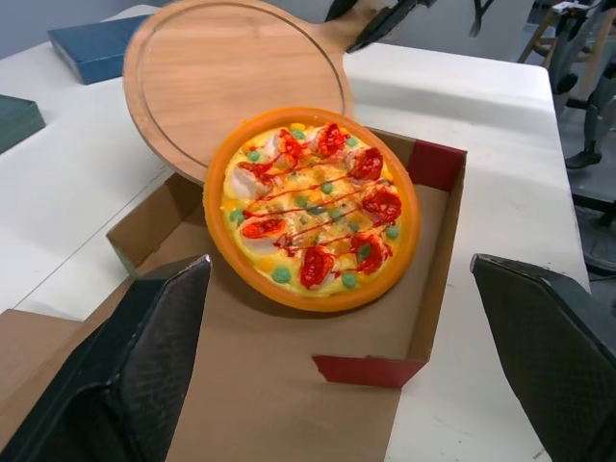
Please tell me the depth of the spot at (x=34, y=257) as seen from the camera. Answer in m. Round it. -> around 0.30 meters
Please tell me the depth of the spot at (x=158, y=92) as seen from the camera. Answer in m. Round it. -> around 0.29 meters
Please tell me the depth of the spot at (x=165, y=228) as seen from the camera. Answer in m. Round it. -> around 0.31 meters
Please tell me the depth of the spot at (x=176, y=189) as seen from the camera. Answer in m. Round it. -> around 0.32 meters
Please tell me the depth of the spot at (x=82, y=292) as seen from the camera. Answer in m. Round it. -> around 0.28 meters
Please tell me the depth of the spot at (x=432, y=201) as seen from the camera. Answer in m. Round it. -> around 0.36 meters
